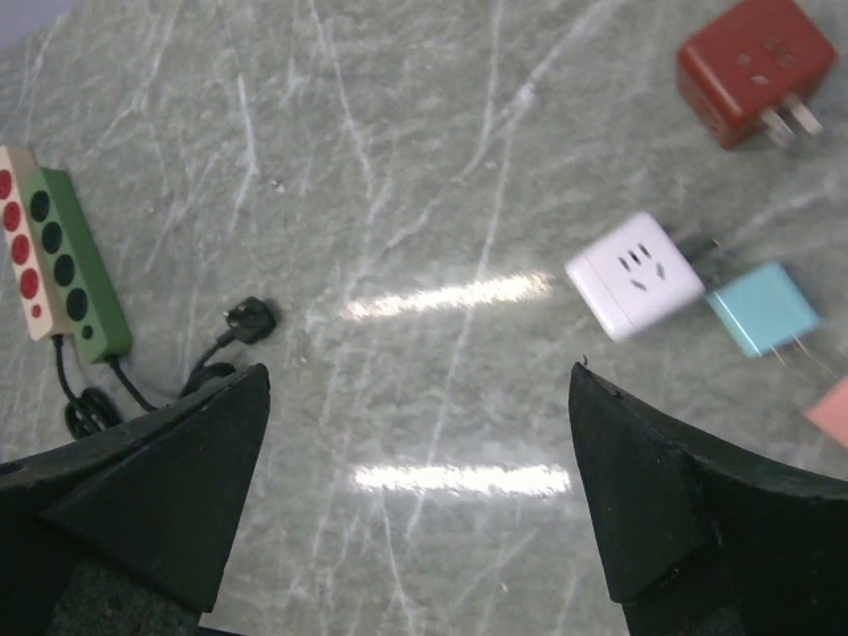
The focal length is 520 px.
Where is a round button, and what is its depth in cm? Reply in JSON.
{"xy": [77, 301], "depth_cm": 56.2}
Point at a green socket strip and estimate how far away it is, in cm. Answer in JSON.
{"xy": [60, 228], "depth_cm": 57.9}
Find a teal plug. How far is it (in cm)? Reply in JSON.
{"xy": [761, 308], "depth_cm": 29.3}
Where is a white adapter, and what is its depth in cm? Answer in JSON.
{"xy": [634, 278], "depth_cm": 29.4}
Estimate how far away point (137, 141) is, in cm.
56.6
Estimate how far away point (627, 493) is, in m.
0.102
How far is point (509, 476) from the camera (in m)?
0.382
